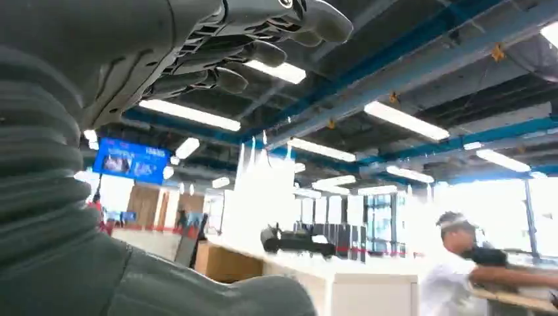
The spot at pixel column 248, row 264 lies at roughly 103 centimeters from the camera.
